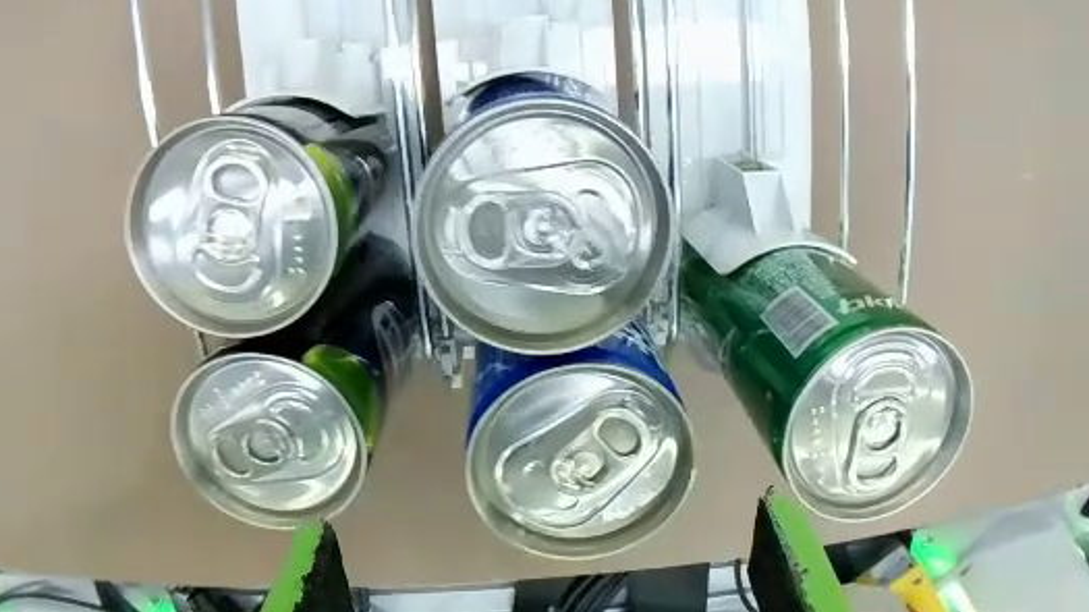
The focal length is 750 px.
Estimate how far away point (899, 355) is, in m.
0.153
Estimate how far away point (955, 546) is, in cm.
51.4
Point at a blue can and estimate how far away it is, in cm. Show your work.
Position in the image: (581, 436)
Edge pixels: (466, 463), (692, 429)
Size in pixels = sqrt((692 - 466)^2 + (463 - 429)^2) = 229 px
True size ≈ 5.0 cm
Distance from the camera = focal length * true size / size in pixels = 750 * 5.0 / 229 = 16.4 cm
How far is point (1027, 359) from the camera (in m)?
0.306
